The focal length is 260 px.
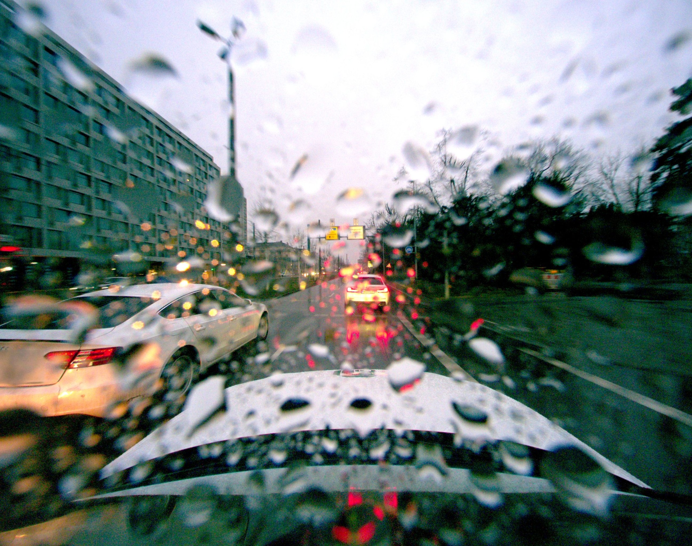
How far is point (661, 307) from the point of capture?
30.3 feet

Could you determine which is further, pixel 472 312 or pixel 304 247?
pixel 304 247

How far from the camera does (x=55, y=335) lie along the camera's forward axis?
2.04 metres

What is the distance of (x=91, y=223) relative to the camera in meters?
37.2

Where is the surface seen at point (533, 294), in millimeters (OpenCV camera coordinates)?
(12258, 1528, 17365)

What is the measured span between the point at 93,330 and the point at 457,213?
30068 mm

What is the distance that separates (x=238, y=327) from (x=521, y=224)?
4378cm

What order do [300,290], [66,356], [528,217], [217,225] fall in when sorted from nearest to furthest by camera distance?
1. [66,356]
2. [217,225]
3. [300,290]
4. [528,217]

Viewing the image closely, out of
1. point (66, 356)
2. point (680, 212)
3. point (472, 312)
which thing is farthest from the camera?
point (680, 212)

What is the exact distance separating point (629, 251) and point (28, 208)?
175 ft

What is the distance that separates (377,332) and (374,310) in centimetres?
82

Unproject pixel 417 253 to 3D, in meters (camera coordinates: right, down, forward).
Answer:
(5.66, -1.50, 21.84)

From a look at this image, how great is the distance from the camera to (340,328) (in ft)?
31.4

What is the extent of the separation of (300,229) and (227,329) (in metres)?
29.1

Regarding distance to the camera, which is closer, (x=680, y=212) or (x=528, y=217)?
(x=680, y=212)

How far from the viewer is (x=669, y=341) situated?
5416 mm

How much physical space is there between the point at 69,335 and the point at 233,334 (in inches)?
91.5

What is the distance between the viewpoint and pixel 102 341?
2297 mm

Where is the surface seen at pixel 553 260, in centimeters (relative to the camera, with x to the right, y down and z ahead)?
(3130, -163, 4000)

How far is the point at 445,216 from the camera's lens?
23.1 meters

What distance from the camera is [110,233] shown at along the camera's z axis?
131 ft

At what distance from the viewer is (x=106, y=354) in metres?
2.23
